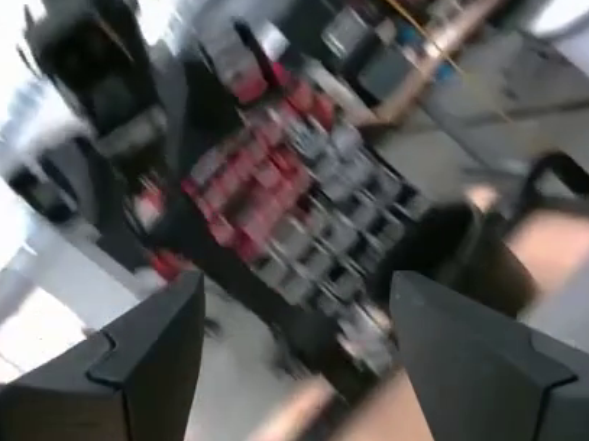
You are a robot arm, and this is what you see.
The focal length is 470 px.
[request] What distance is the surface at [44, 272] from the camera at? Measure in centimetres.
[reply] It's roughly 455.7 centimetres from the lens.
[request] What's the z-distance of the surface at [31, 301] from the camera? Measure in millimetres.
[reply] Somewhere near 4483 millimetres.
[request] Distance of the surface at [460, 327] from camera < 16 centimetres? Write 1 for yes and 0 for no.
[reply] 1
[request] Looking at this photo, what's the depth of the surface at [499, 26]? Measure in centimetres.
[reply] The surface at [499, 26] sits about 303.4 centimetres away.
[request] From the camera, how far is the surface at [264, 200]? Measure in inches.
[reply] About 92.7 inches.
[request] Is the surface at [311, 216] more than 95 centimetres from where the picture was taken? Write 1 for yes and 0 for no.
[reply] 1
